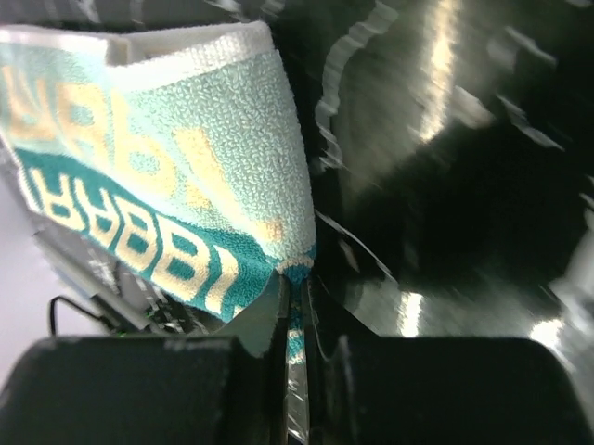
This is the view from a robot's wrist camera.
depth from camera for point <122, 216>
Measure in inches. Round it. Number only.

8

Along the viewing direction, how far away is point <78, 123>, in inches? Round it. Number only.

7

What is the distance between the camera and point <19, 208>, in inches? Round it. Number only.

22

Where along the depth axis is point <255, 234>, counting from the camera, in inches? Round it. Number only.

5

